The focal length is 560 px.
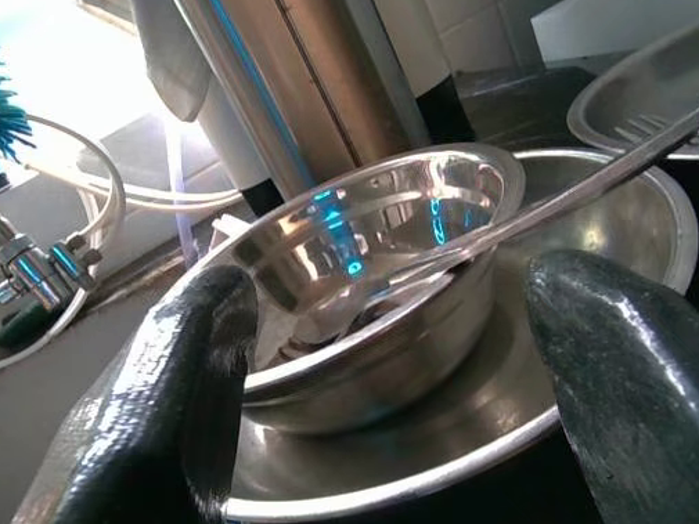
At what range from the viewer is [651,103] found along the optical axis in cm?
26.2

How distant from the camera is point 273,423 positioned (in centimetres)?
17.0

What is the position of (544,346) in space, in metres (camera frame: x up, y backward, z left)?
(-0.014, -0.093, -0.032)

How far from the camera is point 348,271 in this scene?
0.234m

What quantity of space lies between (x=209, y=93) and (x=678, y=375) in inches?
15.97

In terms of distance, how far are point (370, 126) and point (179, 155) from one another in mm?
248

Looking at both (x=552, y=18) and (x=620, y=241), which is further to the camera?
(x=552, y=18)

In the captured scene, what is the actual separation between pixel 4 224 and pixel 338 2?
26.1 centimetres

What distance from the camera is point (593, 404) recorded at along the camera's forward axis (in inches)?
3.03

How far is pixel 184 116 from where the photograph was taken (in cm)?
42.2

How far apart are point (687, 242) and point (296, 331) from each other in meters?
0.137

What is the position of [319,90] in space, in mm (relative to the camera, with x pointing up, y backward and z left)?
(105, -343, 19)

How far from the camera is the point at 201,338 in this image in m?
0.071

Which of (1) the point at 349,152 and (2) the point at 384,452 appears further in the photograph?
(1) the point at 349,152

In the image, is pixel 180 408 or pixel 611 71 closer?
pixel 180 408

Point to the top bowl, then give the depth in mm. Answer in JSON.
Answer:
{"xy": [361, 255], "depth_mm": 234}

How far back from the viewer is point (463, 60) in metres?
0.641

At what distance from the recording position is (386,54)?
350 mm
